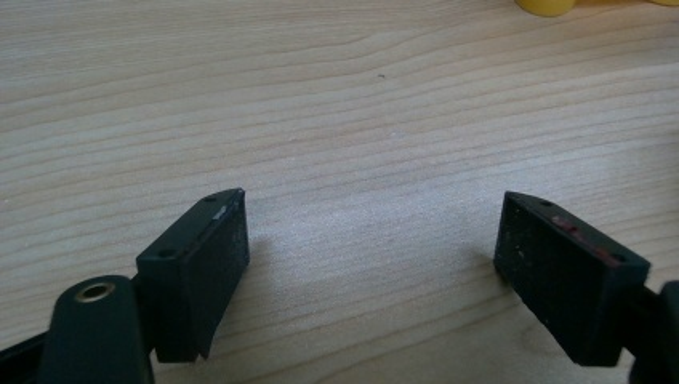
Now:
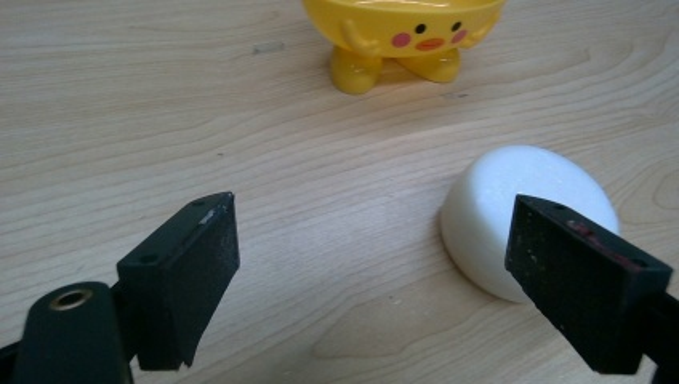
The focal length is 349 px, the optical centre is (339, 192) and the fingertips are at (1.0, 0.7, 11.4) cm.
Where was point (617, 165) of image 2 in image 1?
out of view
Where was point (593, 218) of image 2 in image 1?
out of view
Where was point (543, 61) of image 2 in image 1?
out of view
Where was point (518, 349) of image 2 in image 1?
out of view
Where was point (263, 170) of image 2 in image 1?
[436, 98]
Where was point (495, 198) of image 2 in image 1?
out of view
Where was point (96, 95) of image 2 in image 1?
[240, 3]
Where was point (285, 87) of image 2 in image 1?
[455, 4]
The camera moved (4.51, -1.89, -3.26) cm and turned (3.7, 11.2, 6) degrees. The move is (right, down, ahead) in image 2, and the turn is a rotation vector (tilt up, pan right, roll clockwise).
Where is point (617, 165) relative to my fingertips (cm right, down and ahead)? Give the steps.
Same point in image 1: out of view, so can't triangulate
Depth ≈ 20.7 cm
Right of the camera ≈ 16.7 cm
Down from the camera ≈ -1.6 cm
From the fingertips = (right, down, depth) - fingertips = (16.7, -1.6, 20.7) - (1.0, 0.7, 11.4) = (15.7, -2.3, 9.3) cm
Would the fingertips close on that exact spot? no
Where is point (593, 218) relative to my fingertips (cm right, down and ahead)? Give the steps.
Same point in image 1: out of view, so can't triangulate
Depth ≈ 13.6 cm
Right of the camera = (x - centre x) · depth / focal length = (593 - 339) · 13.6 / 349 = 9.9 cm
Down from the camera = (y - centre y) · depth / focal length = (218 - 192) · 13.6 / 349 = 1.0 cm
From the fingertips = (right, down, depth) - fingertips = (9.9, 1.0, 13.6) - (1.0, 0.7, 11.4) = (8.9, 0.3, 2.2) cm
Would the fingertips close on that exact spot? no
